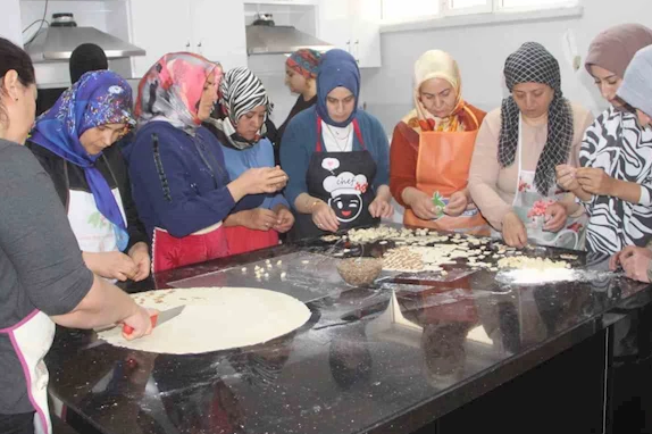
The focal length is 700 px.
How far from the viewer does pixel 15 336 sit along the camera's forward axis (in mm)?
1209

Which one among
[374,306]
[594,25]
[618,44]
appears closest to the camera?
[374,306]

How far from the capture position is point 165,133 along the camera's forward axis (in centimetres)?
217

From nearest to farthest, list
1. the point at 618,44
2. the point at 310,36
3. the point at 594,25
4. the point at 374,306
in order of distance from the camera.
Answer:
1. the point at 374,306
2. the point at 618,44
3. the point at 594,25
4. the point at 310,36

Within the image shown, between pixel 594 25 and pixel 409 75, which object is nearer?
pixel 594 25

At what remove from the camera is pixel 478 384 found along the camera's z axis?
1.27 metres

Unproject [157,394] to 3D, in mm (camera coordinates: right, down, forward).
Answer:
(-296, 311, 1232)

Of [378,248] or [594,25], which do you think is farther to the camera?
[594,25]

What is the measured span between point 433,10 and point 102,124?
374cm

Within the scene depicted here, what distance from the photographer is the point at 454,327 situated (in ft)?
4.92

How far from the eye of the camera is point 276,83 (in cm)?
516

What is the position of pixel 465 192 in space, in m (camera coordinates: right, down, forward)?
(0.51, -0.09, 2.57)

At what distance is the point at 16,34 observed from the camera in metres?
3.64

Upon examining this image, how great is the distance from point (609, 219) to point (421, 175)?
0.77 meters

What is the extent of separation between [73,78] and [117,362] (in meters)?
2.08

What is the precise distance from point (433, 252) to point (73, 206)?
1049 mm

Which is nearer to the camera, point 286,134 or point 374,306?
point 374,306

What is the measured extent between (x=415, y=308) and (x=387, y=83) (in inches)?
154

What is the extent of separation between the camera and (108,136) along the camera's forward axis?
183 cm

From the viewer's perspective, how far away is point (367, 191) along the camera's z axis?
8.95ft

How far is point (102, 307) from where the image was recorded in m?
1.27

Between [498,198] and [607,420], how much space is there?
0.92 m

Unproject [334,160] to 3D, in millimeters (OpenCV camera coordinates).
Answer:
(33, -214, 2650)
